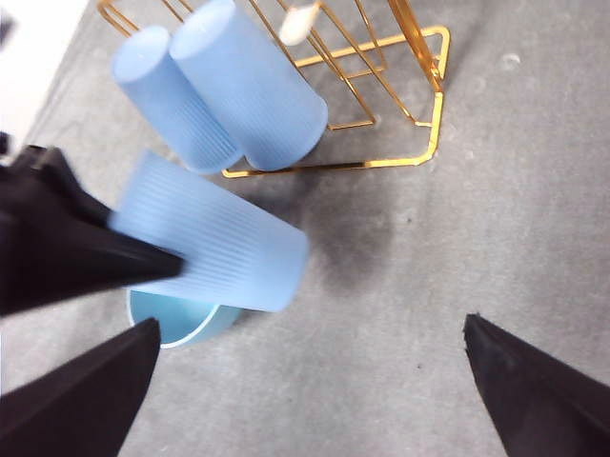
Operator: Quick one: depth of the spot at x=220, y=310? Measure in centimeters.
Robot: 32.0 cm
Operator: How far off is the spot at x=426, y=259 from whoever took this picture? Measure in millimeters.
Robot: 302 mm
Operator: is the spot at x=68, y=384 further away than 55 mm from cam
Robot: yes
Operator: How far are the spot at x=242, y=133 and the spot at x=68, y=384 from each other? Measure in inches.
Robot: 10.4 in
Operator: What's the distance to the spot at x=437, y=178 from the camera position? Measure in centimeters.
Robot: 32.0 cm
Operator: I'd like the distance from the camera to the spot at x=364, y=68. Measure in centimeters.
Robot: 39.9 cm
